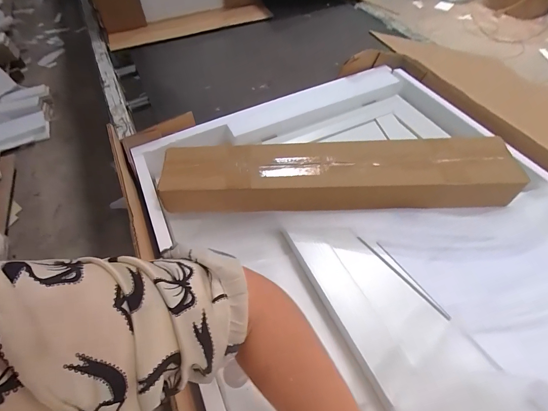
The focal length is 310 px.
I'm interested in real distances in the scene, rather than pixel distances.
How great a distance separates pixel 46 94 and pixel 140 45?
67.42 inches

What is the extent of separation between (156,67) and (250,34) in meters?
0.394

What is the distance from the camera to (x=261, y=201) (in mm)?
499

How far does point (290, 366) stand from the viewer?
0.856 ft

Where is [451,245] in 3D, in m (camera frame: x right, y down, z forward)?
(0.261, 0.059, 0.483)

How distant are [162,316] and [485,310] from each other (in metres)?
0.429

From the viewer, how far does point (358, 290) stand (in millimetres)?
463

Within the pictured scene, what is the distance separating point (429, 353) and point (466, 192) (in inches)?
9.87

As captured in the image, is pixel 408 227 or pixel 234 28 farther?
pixel 234 28

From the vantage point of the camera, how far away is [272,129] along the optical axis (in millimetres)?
630

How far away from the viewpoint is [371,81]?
70.4 cm

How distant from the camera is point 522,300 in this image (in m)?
0.439

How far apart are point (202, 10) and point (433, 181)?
1.248 meters

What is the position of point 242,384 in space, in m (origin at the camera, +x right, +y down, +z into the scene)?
(-0.043, 0.237, 0.404)

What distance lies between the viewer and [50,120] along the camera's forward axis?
7.113ft

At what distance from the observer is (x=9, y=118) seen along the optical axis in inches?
79.49

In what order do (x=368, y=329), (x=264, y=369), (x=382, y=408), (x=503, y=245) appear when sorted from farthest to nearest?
(x=503, y=245) > (x=368, y=329) > (x=382, y=408) > (x=264, y=369)

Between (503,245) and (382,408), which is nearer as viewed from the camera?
(382,408)

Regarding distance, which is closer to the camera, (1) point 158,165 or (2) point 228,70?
(1) point 158,165

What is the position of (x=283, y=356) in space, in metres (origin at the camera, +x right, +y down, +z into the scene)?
(0.007, 0.127, 0.263)

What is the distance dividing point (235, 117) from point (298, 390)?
1.691 feet

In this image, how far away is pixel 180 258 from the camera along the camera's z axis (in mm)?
266

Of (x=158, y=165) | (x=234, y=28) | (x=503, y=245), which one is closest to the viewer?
(x=503, y=245)
